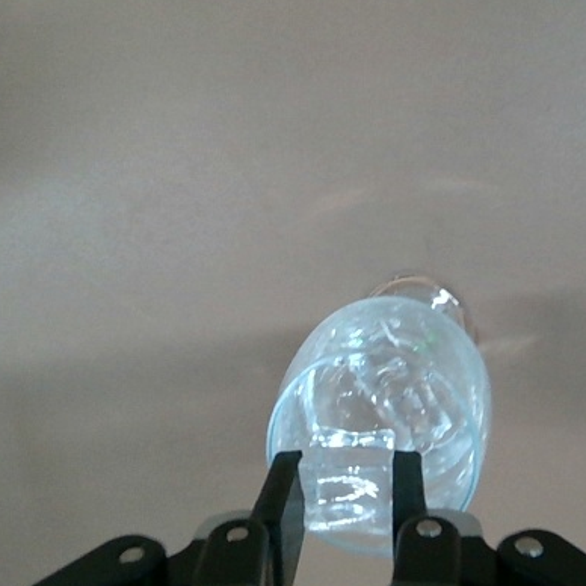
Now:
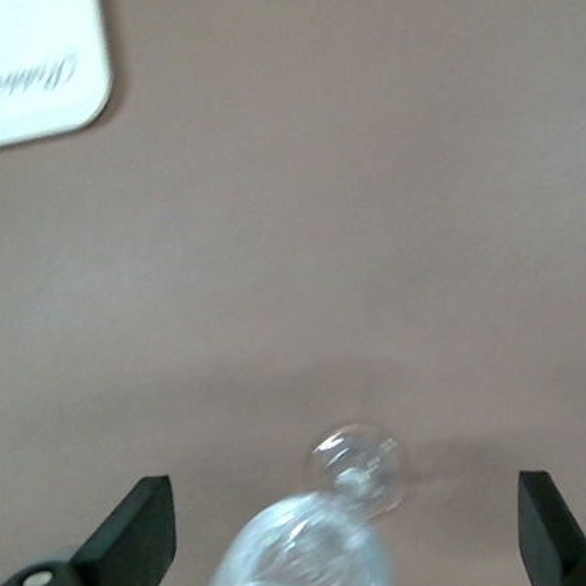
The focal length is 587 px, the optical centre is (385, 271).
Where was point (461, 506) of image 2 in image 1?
[526, 372]
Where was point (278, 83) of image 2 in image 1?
out of view
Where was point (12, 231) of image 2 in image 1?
[24, 40]
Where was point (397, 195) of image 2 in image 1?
[478, 13]
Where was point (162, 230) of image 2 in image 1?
[200, 44]
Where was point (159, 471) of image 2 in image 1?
[185, 322]
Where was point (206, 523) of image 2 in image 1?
[235, 381]
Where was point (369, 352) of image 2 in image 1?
[433, 194]
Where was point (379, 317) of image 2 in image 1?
[448, 154]
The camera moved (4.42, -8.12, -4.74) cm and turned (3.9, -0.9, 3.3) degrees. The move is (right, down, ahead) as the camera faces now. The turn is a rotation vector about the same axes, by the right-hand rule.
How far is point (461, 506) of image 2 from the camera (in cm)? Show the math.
In image 1: (526, 372)
Lens distortion: small
With the camera's turn undone = (526, 372) rotated by (-3.9, 0.9, -3.3) degrees = (545, 405)
Shift in y = 405 - 506 = -101 px
Pixels from centre = 405 - 271 = 134 px
Depth = (focal length * move down - pixels from centre * move ahead) / shift = (587 * (-8.12) - 134 * (-4.74)) / (-101) = (-4766.44 - (-635.16)) / (-101) = -4131.28 / (-101) = 40.9 cm
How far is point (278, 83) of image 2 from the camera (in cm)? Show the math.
In image 1: out of view, so can't triangulate
Depth ~ 41.1 cm
